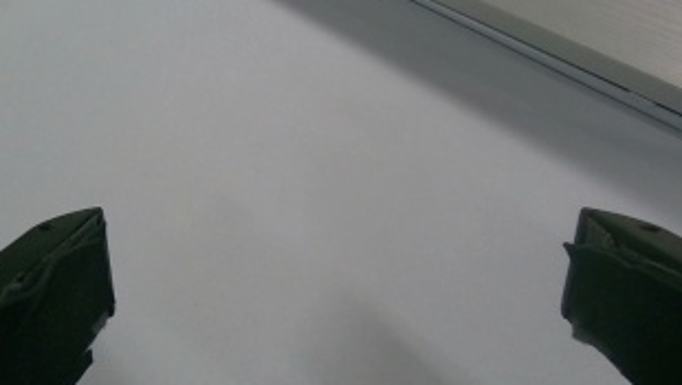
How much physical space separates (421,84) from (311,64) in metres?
0.049

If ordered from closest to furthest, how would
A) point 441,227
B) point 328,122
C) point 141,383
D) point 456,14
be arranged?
point 141,383 → point 441,227 → point 328,122 → point 456,14

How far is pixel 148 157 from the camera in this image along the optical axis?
0.185m

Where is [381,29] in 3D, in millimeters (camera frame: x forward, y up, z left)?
(227, 76, -18)

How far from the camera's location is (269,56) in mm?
217

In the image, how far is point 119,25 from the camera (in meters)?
0.231

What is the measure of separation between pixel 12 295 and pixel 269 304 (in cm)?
9.7

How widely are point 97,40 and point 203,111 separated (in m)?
0.078

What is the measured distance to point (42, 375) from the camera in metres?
0.064

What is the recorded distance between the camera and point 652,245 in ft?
0.260

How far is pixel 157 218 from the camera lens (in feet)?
0.557

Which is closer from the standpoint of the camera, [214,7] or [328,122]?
[328,122]

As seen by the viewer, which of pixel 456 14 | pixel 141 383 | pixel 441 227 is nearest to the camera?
pixel 141 383

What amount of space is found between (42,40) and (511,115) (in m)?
0.223

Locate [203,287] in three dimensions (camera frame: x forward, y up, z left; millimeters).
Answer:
(155, -32, 46)

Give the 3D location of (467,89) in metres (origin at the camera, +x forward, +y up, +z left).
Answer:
(0.205, 0.043, -0.052)

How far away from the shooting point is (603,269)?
82mm

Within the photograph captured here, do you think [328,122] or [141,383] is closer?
[141,383]

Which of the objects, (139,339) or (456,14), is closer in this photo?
(139,339)

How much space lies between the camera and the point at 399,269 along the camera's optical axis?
0.524 ft

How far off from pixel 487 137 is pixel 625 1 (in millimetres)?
88

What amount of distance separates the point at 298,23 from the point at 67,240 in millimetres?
182

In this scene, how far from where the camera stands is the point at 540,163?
0.603 ft
